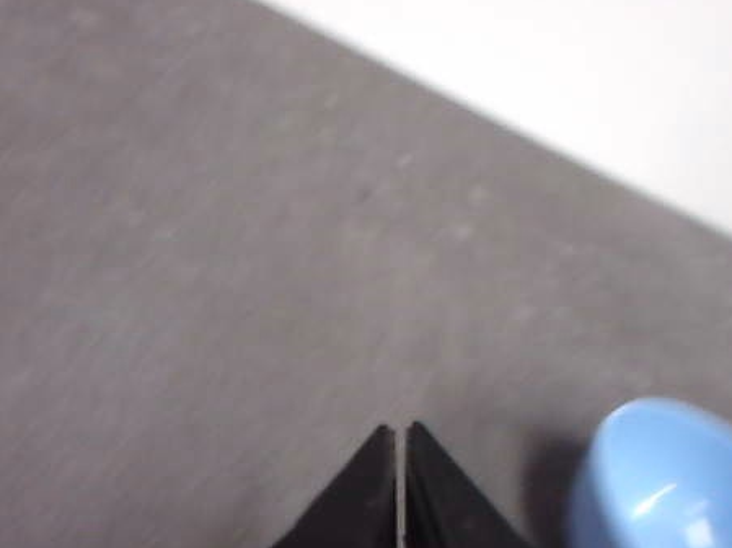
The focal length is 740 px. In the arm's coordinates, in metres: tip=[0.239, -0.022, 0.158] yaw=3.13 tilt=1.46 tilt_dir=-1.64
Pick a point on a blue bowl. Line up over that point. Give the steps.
Blue bowl: at (708, 535)
Going straight down, the gripper lands: below the picture
Gap right in the picture ~ 0.210 m
Gap up in the picture ~ 0.153 m
Picture right, in the arm's axes = (cos(yaw), sin(yaw)) = (cos(3.13), sin(3.13)) = (-1.000, 0.012)
Picture up, in the arm's axes = (-sin(yaw), cos(yaw)) = (-0.012, -1.000)
Move = gap right * picture right + gap up * picture up = 0.210 * (-1.000, 0.012) + 0.153 * (-0.012, -1.000) = (-0.212, -0.150) m
Target = tip + move = (0.239, -0.022) + (-0.212, -0.150) = (0.027, -0.172) m
Distance to move = sqrt((-0.212)**2 + (-0.150)**2) = 0.260 m
Lined up already (within 0.02 m)? 0.260 >= 0.02, so no
